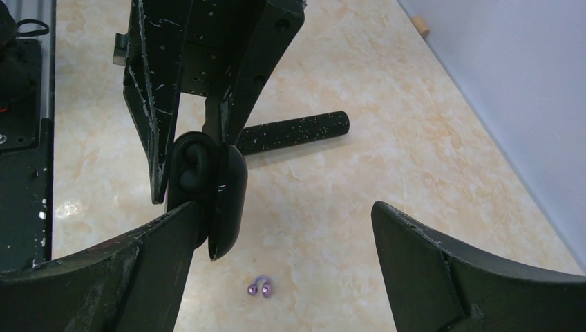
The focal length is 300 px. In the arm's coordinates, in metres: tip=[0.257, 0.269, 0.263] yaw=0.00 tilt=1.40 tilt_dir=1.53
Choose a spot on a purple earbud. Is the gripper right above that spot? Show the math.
Purple earbud: at (267, 287)
Where the gripper would land: (245, 286)
Gap right in the picture ≈ 0.026 m
Gap up in the picture ≈ -0.002 m
Picture right, in the arm's axes = (cos(yaw), sin(yaw)) = (cos(0.00), sin(0.00)) = (1.000, 0.000)
Picture up, in the arm's axes = (-sin(yaw), cos(yaw)) = (0.000, 1.000)
Move = gap right × picture right + gap up × picture up = 0.026 × (1.000, 0.000) + (-0.002) × (0.000, 1.000) = (0.026, -0.002) m
Goal = tip + move = (0.257, 0.269) + (0.026, -0.002) = (0.283, 0.267) m
Distance to move = √(0.026² + (-0.002)²) = 0.026 m
Lined up (within 0.02 m)? 0.026 ≥ 0.02, so no
